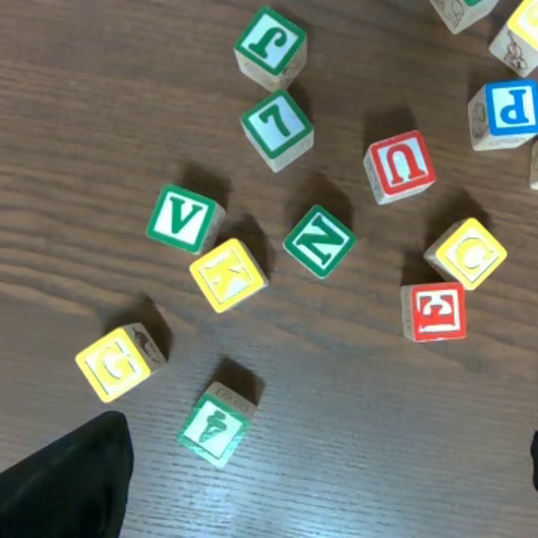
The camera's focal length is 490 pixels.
am i left of the yellow cube at (x=227, y=274)
Return JSON.
Answer: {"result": false}
left/right distance from the fingertips to the green block at (x=320, y=239)
Give it in m. Return JSON. Positive means right.
Answer: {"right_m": -0.004}
How much approach distance remains between the fingertips and the pale yellow-faced cube at (x=121, y=359)? Give it in m. Return JSON.
Answer: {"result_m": 0.136}
